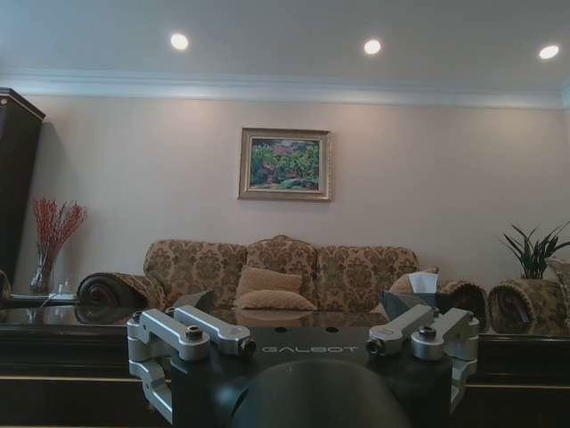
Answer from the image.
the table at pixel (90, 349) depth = 0.70m
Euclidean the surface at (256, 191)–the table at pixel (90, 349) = 2.38m
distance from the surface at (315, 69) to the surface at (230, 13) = 0.93m
